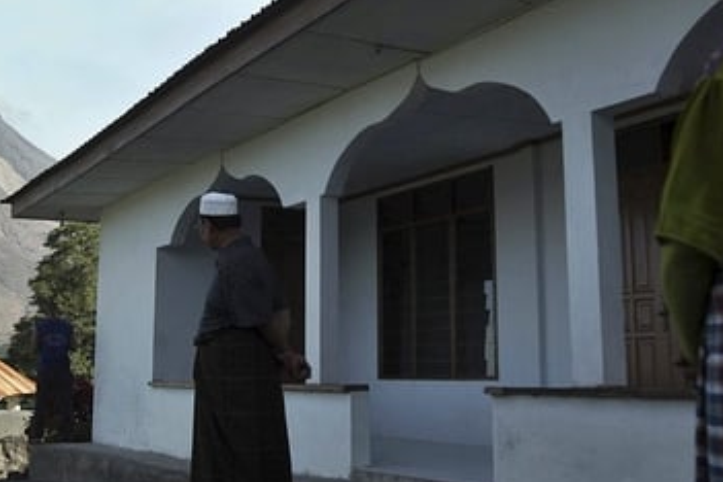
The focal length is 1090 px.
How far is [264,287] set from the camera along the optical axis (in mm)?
4740

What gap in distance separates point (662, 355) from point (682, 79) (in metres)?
2.57

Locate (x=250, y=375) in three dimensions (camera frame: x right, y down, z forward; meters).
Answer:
(-0.48, 0.57, 4.70)

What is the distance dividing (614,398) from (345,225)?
678 centimetres

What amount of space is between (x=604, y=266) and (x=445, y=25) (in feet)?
5.95

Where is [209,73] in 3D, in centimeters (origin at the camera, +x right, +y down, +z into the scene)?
(-108, -119, 764)

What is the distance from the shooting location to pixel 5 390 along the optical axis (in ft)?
80.5

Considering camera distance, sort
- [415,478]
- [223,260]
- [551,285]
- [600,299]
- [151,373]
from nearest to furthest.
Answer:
[223,260]
[600,299]
[415,478]
[551,285]
[151,373]

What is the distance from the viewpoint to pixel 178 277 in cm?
1133

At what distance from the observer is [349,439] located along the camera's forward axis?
7.40 metres

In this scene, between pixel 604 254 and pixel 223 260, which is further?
pixel 604 254

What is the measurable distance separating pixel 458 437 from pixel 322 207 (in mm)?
2686

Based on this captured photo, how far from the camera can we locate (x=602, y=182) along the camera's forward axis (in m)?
5.81

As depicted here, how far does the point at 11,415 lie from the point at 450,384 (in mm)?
15362

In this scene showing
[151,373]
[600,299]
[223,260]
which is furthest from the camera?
[151,373]

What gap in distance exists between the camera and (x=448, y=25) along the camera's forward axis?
6585mm

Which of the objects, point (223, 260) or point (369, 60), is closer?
point (223, 260)

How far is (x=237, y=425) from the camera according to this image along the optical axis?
4.64m

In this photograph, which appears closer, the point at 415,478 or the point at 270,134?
the point at 415,478

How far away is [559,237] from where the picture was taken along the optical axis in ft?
29.3

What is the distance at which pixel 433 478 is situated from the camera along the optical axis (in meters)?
6.60

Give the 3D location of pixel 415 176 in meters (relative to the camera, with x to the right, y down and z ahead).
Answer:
(0.51, -0.63, 10.58)

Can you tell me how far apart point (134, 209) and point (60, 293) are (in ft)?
49.3
